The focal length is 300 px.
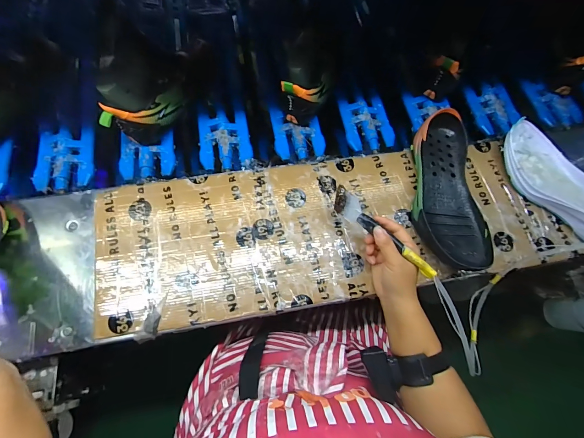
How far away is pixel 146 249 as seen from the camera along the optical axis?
0.46 m

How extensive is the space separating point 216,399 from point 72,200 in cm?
37.8

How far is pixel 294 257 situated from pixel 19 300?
40.5 centimetres

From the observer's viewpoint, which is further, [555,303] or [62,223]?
[555,303]

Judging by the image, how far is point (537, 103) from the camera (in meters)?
0.67

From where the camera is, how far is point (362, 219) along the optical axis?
0.44 m

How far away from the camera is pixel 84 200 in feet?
1.59

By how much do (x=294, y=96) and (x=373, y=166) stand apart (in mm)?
182

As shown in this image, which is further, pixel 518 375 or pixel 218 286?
pixel 518 375

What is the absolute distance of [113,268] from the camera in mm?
449

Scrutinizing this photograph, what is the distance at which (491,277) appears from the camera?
0.51 meters

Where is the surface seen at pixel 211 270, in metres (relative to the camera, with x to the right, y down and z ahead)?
(-0.121, 0.078, 0.459)

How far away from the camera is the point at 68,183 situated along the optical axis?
52.8 centimetres

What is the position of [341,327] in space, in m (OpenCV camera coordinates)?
(0.102, 0.223, 0.622)

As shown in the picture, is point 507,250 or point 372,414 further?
point 507,250

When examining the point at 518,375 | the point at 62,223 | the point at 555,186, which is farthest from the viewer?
the point at 518,375

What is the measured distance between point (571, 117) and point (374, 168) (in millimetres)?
490

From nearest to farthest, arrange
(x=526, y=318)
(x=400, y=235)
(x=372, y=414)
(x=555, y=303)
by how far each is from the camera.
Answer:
(x=372, y=414) < (x=400, y=235) < (x=555, y=303) < (x=526, y=318)

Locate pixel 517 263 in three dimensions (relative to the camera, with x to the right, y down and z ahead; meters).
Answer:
(0.367, 0.073, 0.495)

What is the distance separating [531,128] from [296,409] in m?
0.59

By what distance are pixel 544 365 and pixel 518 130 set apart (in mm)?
872

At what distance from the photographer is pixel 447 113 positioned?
0.52 m

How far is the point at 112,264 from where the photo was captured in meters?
0.45
